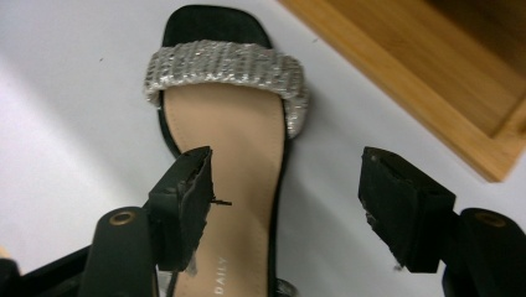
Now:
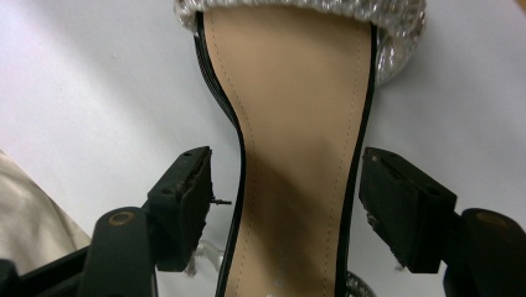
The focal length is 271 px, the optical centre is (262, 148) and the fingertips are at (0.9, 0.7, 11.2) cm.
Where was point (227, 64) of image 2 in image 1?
[181, 127]
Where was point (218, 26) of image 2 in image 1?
[175, 101]
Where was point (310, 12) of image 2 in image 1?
[232, 87]
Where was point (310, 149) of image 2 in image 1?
[243, 180]
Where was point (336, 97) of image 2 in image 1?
[260, 145]
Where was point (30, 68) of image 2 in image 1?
[20, 139]
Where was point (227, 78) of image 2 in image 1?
[181, 137]
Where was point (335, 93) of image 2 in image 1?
[259, 142]
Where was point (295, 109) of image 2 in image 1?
[231, 154]
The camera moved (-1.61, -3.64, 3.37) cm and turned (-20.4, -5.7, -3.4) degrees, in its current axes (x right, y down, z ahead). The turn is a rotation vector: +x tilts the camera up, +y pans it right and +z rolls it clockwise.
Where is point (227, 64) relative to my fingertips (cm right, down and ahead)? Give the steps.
In image 1: (181, 127)
Lens distortion: small
Corrected for the turn = (181, 127) rotated by (20.4, 5.7, 3.4) degrees = (208, 20)
Disparity in y = 20 − 64 = -44 px
Pixels from centre = 20 − 148 = -128 px
Depth = (focal length × move down − pixels from centre × move ahead) / disparity = (271 × (-3.64) − (-128) × 3.37) / (-44) = (-986.44 − (-431.36)) / (-44) = -555.08 / (-44) = 12.6 cm
Right of the camera = (x − centre x) × depth / focal length = (227 − 262) × 12.6 / 271 = -1.6 cm
Down from the camera = (y − centre y) × depth / focal length = (64 − 148) × 12.6 / 271 = -3.9 cm
From the fingertips = (right, down, depth) − fingertips = (-1.6, -3.9, 12.6) − (0.9, 0.7, 11.2) = (-2.5, -4.6, 1.4) cm
Between the fingers? no
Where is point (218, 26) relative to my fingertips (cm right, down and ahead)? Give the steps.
In image 1: (175, 101)
Lens distortion: small
Corrected for the turn = (175, 101) rotated by (20.4, 5.7, 3.4) degrees = (200, -12)
Disparity in y = -12 − 26 = -38 px
Pixels from centre = -12 − 148 = -160 px
Depth = (focal length × move down − pixels from centre × move ahead) / disparity = (271 × (-3.64) − (-160) × 3.37) / (-38) = (-986.44 − (-539.2)) / (-38) = -447.24 / (-38) = 11.8 cm
Right of the camera = (x − centre x) × depth / focal length = (218 − 262) × 11.8 / 271 = -1.9 cm
Down from the camera = (y − centre y) × depth / focal length = (26 − 148) × 11.8 / 271 = -5.3 cm
From the fingertips = (right, down, depth) − fingertips = (-1.9, -5.3, 11.8) − (0.9, 0.7, 11.2) = (-2.8, -6.0, 0.6) cm
Between the fingers? no
